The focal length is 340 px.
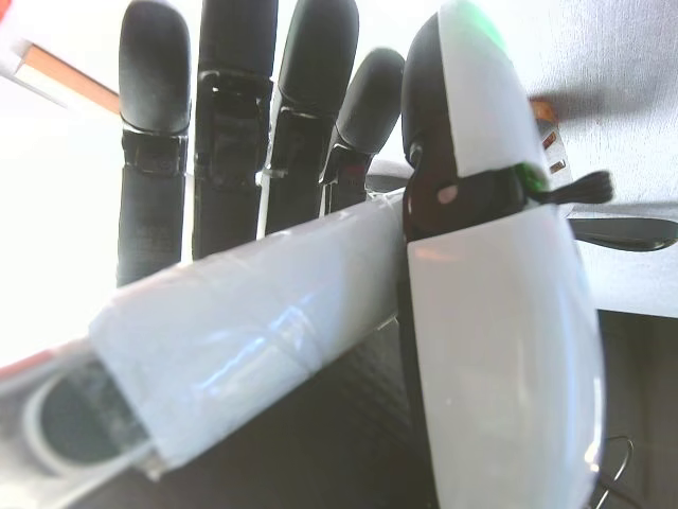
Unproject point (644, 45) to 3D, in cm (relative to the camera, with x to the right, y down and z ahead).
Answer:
(12.0, -8.7, 12.6)

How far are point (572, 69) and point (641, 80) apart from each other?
3.0 cm

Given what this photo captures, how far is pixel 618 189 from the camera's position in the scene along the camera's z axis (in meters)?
0.215

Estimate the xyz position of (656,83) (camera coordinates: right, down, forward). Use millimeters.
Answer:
(138, -79, 139)

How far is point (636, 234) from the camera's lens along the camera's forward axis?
0.217 meters

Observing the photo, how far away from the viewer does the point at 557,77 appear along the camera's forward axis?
0.150m

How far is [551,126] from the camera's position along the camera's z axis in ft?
0.562

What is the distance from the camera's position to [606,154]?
188mm

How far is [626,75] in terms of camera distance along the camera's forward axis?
14.0 centimetres

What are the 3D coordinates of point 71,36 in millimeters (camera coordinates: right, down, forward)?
(-163, -137, 192)

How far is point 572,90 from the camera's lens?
6.09 inches

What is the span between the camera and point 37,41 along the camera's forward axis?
0.656 ft

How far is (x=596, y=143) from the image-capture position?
7.20 inches
